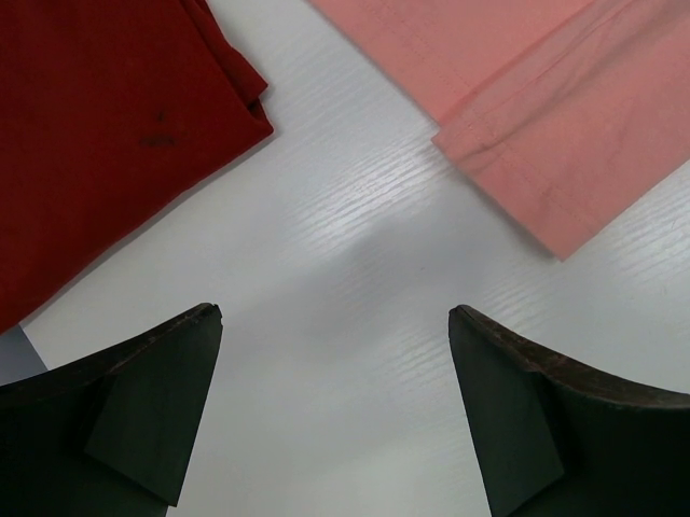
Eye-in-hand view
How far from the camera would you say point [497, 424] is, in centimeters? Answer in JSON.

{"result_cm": 10.2}

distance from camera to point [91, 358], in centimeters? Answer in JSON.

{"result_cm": 9.5}

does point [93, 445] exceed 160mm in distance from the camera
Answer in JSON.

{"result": false}

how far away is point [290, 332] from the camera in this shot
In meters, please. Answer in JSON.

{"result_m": 0.263}

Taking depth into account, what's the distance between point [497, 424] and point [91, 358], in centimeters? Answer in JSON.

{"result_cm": 9.7}

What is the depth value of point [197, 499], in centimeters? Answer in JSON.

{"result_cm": 30.3}

